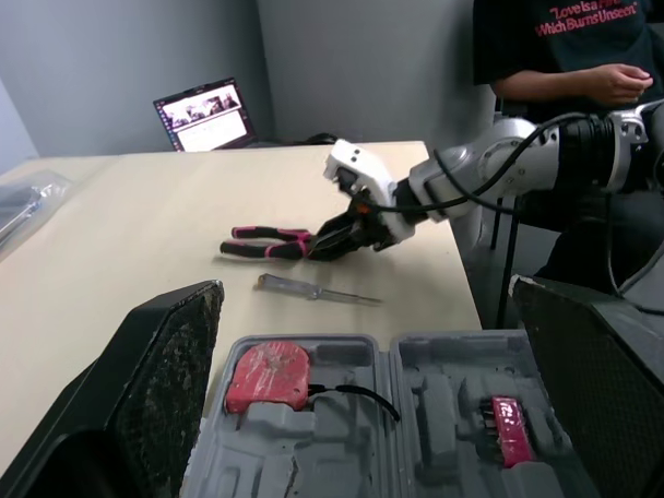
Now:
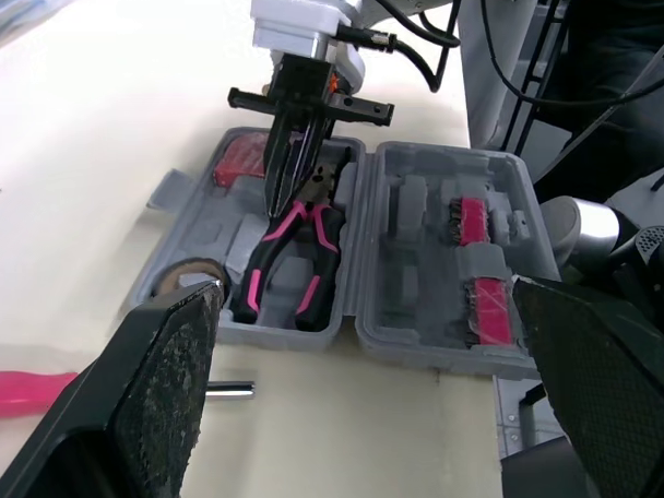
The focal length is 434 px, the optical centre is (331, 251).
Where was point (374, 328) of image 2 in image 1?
out of view
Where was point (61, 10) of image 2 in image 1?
[57, 210]
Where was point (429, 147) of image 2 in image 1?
[442, 334]
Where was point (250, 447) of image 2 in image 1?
out of view
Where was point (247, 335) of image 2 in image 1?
out of view
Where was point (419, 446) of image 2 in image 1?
out of view
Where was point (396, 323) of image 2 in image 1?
out of view
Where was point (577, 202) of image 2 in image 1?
hidden
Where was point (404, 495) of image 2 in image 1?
out of view
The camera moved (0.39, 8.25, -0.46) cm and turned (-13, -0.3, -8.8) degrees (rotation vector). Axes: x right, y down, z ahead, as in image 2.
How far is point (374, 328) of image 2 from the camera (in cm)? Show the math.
In image 1: out of view, so can't triangulate
Depth by eye ≈ 22.8 cm
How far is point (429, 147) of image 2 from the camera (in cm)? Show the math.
In image 1: (442, 334)
Lens distortion: small
Corrected for the turn = (442, 334) rotated by (13, 0.3, 8.8) degrees = (436, 251)
Shift in y = 251 - 147 = 104 px
Pixels from centre = 251 - 251 = 0 px
Depth = (focal length × move down - pixels from centre × move ahead) / shift = (434 × 8.25 - 0 × (-0.46)) / 104 = (3580.5 - 0) / 104 = 3580.5 / 104 = 34.4 cm
